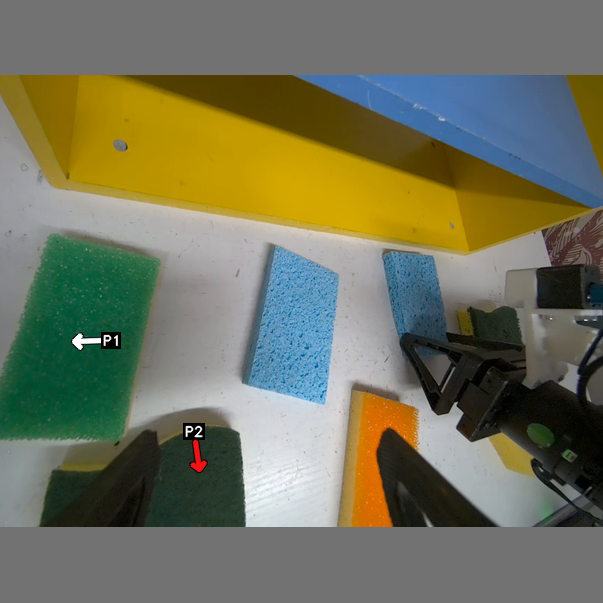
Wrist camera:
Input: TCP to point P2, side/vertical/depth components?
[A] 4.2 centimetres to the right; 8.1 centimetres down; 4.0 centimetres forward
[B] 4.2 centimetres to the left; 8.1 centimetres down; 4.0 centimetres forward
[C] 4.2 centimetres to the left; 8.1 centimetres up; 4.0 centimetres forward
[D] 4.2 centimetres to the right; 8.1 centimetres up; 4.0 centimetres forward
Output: B
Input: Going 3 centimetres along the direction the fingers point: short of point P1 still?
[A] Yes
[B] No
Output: A
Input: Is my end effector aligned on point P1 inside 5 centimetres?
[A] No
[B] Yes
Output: A
